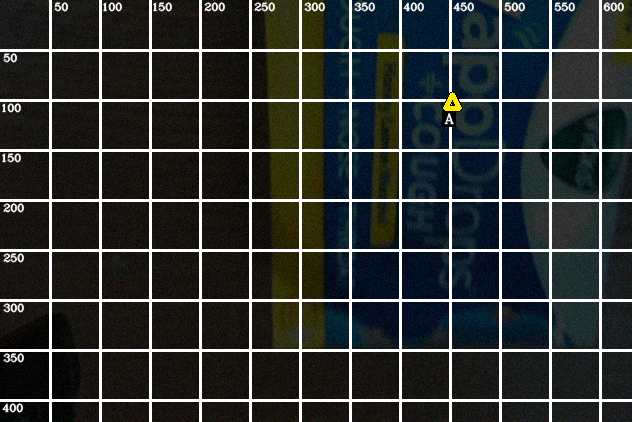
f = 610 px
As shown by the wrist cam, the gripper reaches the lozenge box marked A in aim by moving up.
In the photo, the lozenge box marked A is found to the right of the gripper.
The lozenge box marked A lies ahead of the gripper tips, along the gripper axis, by 0.04 meters.
